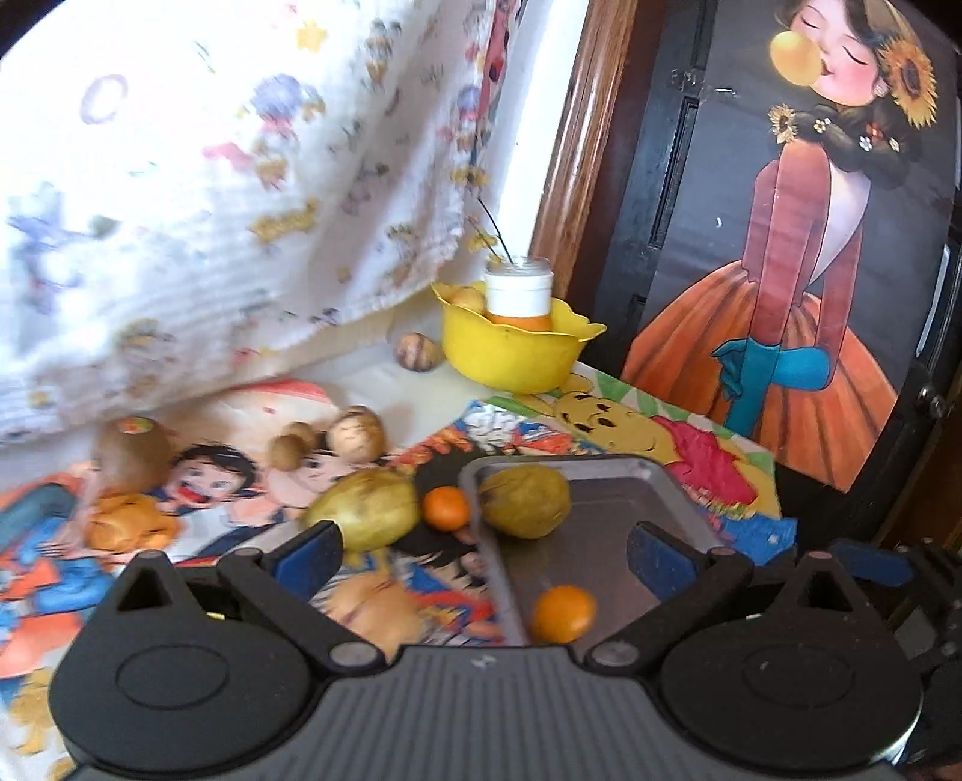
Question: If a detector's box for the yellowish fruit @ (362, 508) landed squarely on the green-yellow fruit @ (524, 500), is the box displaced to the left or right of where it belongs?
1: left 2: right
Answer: 2: right

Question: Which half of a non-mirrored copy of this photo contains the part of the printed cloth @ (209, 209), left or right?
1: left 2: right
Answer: 1: left

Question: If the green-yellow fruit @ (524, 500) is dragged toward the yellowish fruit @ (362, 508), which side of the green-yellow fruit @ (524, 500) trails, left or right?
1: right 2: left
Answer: 1: right

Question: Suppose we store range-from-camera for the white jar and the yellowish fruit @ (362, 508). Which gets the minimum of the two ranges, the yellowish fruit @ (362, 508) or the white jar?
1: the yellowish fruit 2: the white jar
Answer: 1: the yellowish fruit

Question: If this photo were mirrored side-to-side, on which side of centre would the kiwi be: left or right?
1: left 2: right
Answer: 2: right

